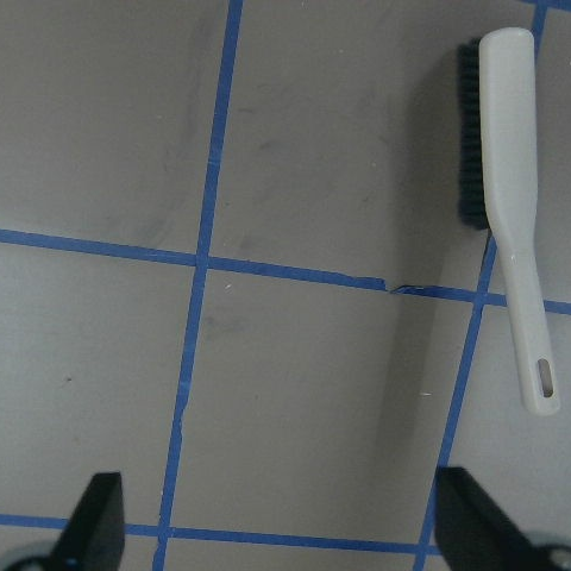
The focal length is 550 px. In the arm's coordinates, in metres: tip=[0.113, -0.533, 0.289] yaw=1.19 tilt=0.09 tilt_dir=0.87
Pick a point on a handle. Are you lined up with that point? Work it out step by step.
Handle: pixel (535, 363)
Spot straight below the gripper: (219, 313)
Error right in the image ≈ 0.221 m
Error up in the image ≈ -0.028 m
Image right, in the arm's axes = (cos(yaw), sin(yaw)) = (cos(1.19), sin(1.19)) = (0.372, 0.928)
Image up, in the arm's axes = (-sin(yaw), cos(yaw)) = (-0.928, 0.372)
Move = error right × image right + error up × image up = 0.221 × (0.372, 0.928) + (-0.028) × (-0.928, 0.372) = (0.108, 0.195) m
Goal = tip + move = (0.113, -0.533) + (0.108, 0.195) = (0.221, -0.338) m
Distance to move = √(0.108² + 0.195²) = 0.223 m
Lined up (within 0.02 m)? 0.223 ≥ 0.02, so no
